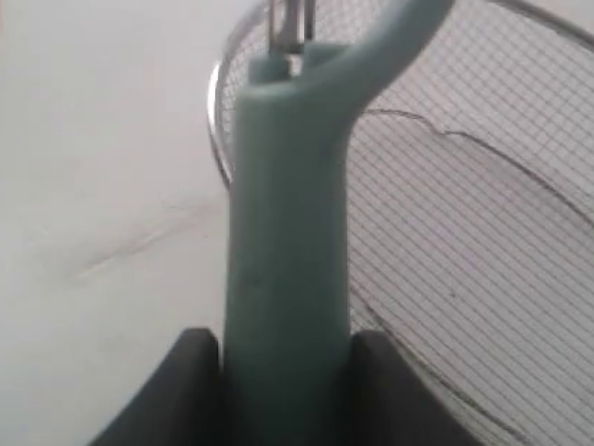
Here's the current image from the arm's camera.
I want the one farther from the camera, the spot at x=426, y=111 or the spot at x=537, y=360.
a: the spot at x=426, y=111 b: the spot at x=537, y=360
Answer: a
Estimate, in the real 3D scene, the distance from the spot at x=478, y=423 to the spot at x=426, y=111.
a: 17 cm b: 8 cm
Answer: a
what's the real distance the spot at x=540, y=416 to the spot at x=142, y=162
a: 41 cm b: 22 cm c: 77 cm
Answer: b
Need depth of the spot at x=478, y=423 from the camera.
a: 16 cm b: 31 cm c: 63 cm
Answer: b
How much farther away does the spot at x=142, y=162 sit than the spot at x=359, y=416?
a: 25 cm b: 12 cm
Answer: a
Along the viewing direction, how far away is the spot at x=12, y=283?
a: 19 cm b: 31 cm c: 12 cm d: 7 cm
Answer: b
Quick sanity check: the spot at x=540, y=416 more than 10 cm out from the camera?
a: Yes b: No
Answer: a
